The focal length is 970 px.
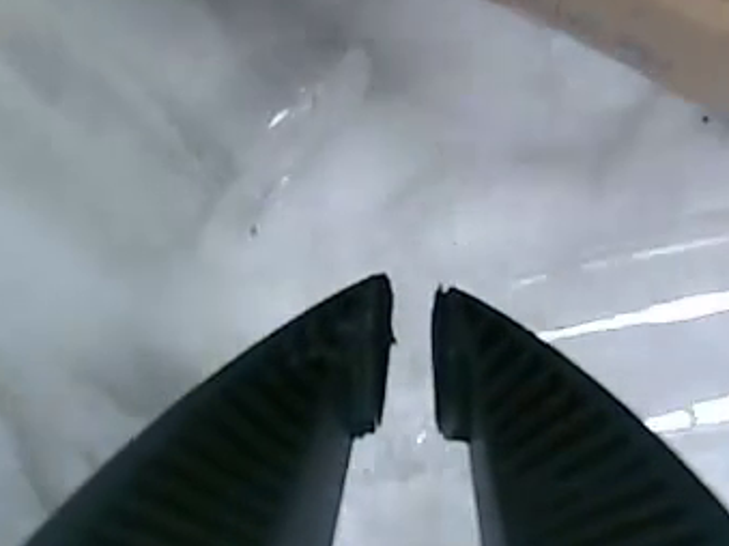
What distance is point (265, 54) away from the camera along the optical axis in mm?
180

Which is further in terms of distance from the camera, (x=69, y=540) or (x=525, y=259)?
(x=525, y=259)

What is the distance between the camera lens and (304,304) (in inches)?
7.21

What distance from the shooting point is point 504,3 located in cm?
16.8

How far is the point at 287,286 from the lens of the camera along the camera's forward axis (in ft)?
0.601

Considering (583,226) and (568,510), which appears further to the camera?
(583,226)

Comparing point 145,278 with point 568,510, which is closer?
point 568,510

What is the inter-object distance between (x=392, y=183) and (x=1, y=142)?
0.239 ft

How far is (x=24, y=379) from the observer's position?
18.8cm

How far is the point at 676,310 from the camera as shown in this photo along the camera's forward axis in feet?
0.570

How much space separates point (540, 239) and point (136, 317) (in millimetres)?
76

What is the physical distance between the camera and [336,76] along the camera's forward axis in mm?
179

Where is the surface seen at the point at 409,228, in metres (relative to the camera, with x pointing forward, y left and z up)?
(0.179, -0.008, 0.008)

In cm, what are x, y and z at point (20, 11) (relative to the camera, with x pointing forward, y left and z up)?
(18.5, 6.4, 4.9)

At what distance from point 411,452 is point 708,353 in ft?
0.188

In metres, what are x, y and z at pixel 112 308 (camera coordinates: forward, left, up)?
(0.186, 0.046, -0.006)

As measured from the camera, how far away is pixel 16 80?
7.32 inches

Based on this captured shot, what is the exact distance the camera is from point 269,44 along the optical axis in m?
0.180

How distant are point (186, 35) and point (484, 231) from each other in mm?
66

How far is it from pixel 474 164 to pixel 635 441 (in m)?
0.082

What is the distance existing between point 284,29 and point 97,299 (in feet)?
0.200
